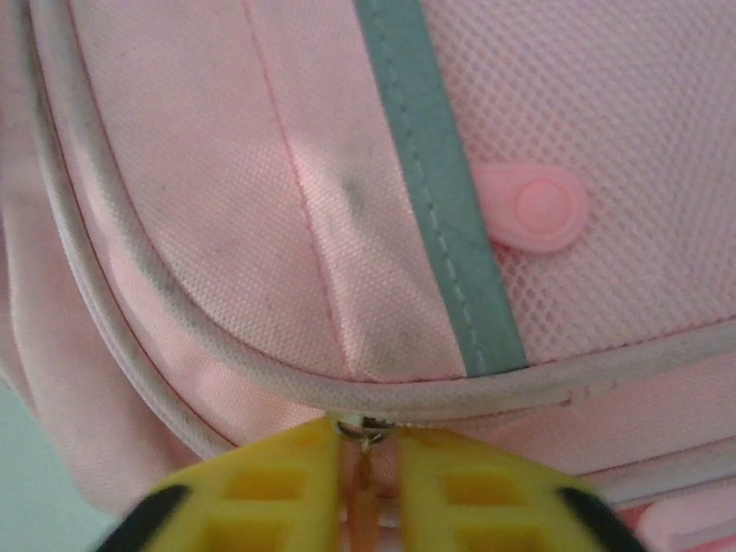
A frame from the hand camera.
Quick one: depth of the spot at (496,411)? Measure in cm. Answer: 7.7cm
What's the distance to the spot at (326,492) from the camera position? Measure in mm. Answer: 64mm
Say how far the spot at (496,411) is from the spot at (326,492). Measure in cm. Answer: 3.2cm
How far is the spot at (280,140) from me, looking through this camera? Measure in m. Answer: 0.081m
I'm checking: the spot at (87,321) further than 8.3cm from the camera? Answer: yes
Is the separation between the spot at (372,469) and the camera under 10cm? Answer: yes
